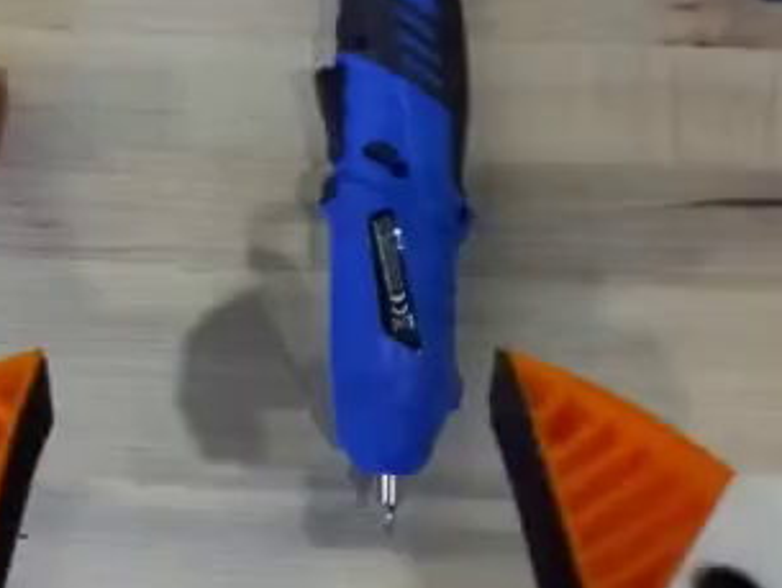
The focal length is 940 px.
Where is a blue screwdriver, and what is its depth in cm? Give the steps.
Pixel: (393, 86)
Edges: (329, 221), (467, 218)
Size in pixels = sqrt((467 - 329)^2 + (221 - 218)^2) = 138 px
Real size: about 5.0 cm
Depth = focal length * real size / size in pixels = 940 * 5.0 / 138 = 34.1 cm
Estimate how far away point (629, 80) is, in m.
0.359
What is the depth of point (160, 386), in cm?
38.2
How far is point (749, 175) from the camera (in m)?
0.360
